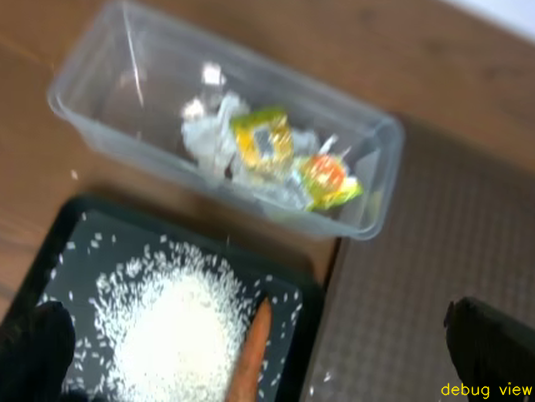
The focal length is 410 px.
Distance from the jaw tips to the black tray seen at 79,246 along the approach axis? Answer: Roughly 10.3 in ahead of the tips.
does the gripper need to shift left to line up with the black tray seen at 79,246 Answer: Yes
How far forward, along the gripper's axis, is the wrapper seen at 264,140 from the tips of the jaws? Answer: 12.0 in in the pointing direction.
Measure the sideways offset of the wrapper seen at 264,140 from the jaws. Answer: 0.3 in to the right, roughly.
